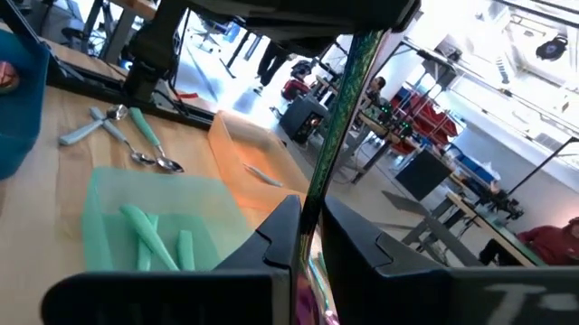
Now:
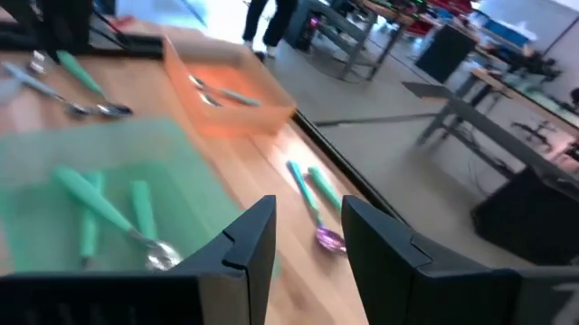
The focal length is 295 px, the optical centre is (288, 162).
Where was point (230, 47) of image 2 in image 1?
[261, 132]
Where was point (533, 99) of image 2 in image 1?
[500, 232]
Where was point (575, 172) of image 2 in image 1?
hidden
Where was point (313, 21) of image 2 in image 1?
[313, 120]
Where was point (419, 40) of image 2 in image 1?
[400, 157]
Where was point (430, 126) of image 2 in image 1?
[406, 238]
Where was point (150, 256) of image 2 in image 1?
hidden
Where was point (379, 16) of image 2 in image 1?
[371, 130]
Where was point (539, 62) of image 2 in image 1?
[505, 200]
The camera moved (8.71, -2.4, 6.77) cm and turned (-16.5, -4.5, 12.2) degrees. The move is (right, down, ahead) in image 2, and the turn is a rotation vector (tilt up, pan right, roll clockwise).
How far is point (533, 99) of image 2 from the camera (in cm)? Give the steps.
Match in image 1: (500, 232)
Lens distortion: small
With the camera's turn undone = (500, 232) rotated by (16.5, 4.5, -12.2) degrees = (538, 97)
Parallax in x = 538 − 533 = 5 px, too small to triangulate
Estimated depth ≈ 208.2 cm
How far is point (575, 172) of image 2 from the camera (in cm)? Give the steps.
Match in image 1: hidden, so can't triangulate
Estimated depth ≈ 230.2 cm
